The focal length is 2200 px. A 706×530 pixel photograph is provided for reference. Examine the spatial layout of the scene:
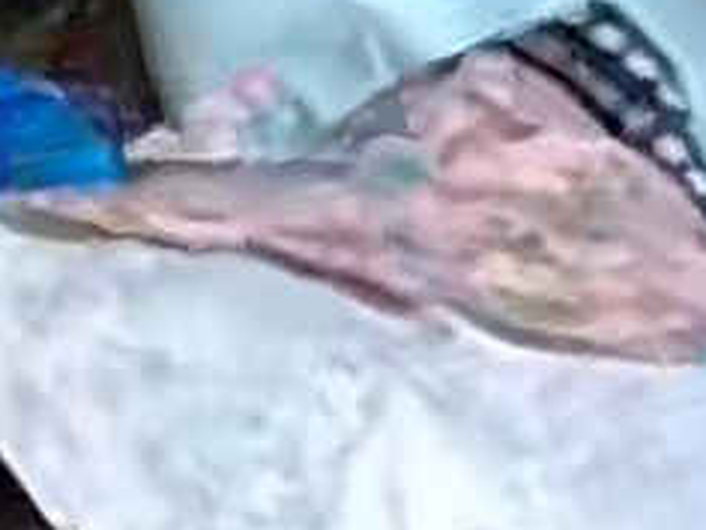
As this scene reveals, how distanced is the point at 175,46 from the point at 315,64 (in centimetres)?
6.4

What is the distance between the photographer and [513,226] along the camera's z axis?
680mm

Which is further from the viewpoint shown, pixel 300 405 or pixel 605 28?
pixel 605 28

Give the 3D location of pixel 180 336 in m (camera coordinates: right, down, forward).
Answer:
(-0.045, 0.019, 0.573)

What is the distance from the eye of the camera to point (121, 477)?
535 millimetres

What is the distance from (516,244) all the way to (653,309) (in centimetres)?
4.8

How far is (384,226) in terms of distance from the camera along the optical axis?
2.159 feet

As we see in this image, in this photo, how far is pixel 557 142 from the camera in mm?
737

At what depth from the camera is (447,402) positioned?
0.559m

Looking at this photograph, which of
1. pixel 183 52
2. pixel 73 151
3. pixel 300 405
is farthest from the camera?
pixel 183 52

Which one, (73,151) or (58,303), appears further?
(73,151)

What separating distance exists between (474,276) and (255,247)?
0.228ft

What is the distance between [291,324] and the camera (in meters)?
0.580

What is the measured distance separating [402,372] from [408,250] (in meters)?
0.085

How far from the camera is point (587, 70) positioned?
2.733 feet

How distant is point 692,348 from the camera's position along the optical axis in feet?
2.096

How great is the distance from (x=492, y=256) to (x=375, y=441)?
0.131 meters

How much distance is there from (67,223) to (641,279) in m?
0.181

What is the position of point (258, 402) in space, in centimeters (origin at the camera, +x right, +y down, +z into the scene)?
(-2.3, 3.4, 55.2)

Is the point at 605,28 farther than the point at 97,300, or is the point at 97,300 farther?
the point at 605,28

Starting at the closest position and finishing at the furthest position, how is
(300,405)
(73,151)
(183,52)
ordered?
(300,405) → (73,151) → (183,52)

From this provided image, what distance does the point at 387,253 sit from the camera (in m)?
0.638

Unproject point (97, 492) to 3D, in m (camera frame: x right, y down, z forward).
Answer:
(-0.062, 0.055, 0.531)
